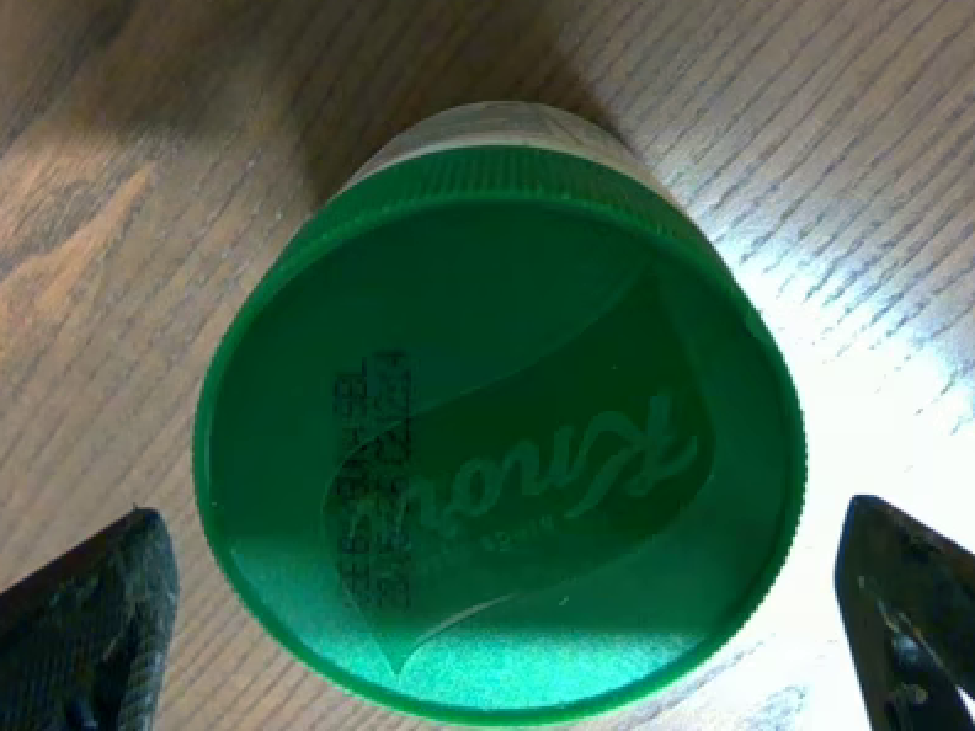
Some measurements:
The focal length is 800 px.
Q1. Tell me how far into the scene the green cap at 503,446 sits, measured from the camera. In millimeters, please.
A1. about 86 millimeters

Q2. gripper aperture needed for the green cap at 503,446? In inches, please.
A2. about 2.6 inches

